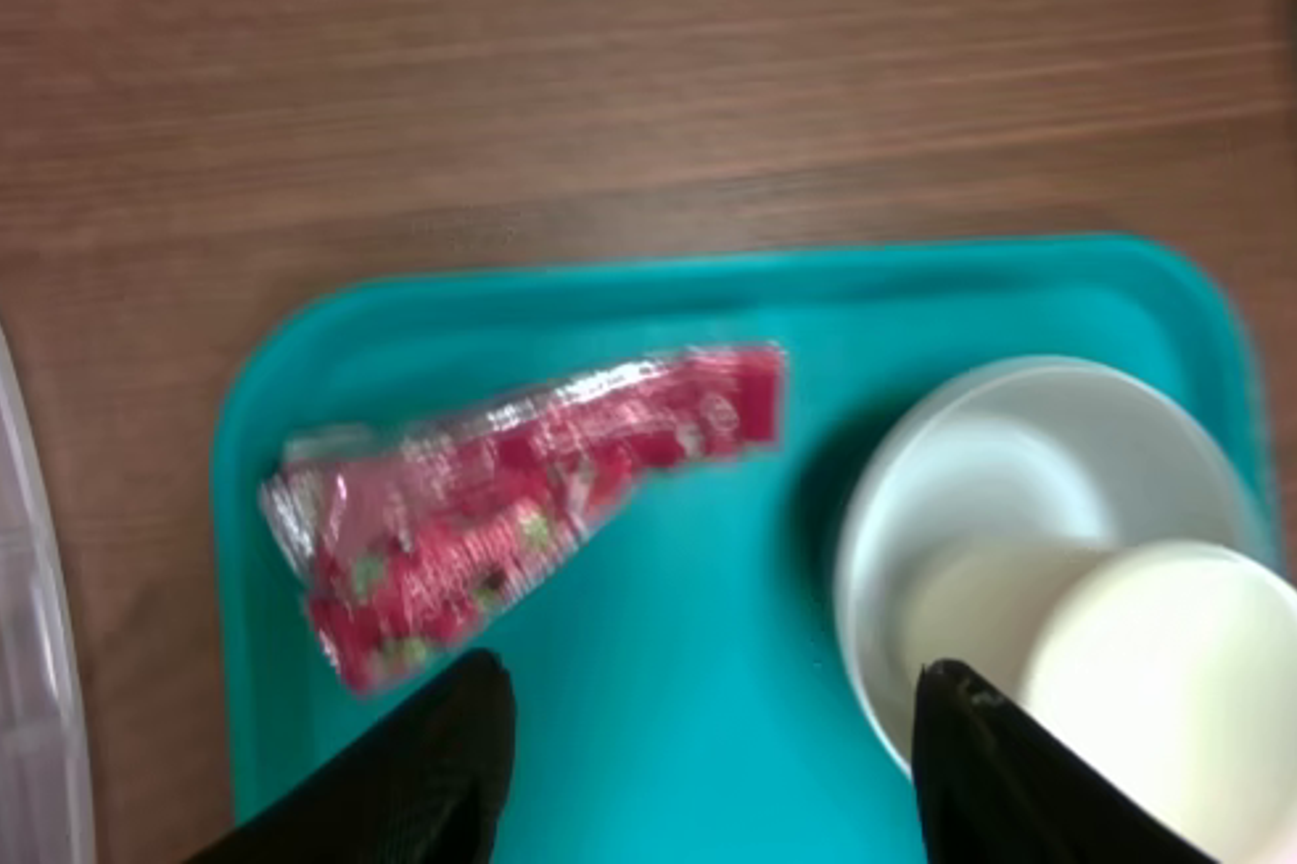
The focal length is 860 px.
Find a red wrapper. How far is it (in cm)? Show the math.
Location: (426, 529)
Edges: (307, 583), (782, 377)
Apparent size = sqrt((782 - 307)^2 + (583 - 377)^2) = 518 px
Real size: about 12.8 cm
Distance from the camera = focal length * real size / apparent size = 860 * 12.8 / 518 = 21.3 cm
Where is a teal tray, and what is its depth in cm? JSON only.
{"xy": [701, 756], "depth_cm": 24.3}
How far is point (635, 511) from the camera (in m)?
0.243
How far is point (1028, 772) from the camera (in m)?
0.067
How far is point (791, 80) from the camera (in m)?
0.263
